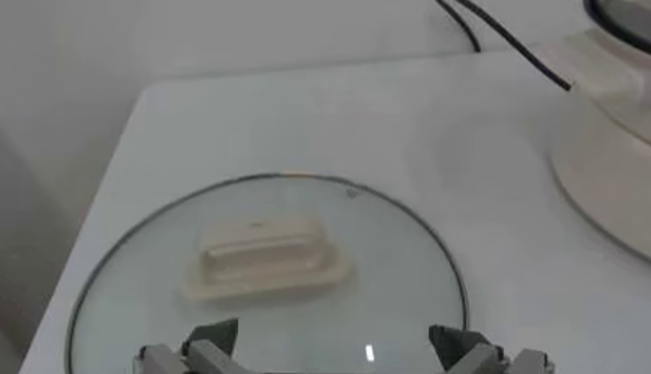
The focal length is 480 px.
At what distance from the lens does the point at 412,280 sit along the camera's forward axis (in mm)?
345

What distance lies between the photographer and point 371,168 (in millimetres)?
464

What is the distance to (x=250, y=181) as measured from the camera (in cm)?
43.9

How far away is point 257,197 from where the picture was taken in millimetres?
421

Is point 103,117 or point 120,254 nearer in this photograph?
point 120,254

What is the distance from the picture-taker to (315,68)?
2.108ft

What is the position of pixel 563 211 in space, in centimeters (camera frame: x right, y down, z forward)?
(20.2, 2.1, 40.8)

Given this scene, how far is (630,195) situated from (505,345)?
148 millimetres

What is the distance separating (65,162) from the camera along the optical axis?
26.65 inches

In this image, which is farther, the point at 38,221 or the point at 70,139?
the point at 38,221

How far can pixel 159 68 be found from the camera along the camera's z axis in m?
0.620

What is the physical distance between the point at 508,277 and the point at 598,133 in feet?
0.429

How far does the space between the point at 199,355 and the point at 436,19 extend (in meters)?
0.576

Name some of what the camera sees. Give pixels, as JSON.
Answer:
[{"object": "black cord", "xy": [495, 28]}, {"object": "glass lid", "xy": [280, 259]}]

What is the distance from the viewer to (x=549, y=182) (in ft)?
1.438

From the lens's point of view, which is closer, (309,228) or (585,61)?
(309,228)

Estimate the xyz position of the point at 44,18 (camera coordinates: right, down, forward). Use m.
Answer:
(-0.336, -0.201, 0.564)

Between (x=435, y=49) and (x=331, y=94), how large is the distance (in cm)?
17.6
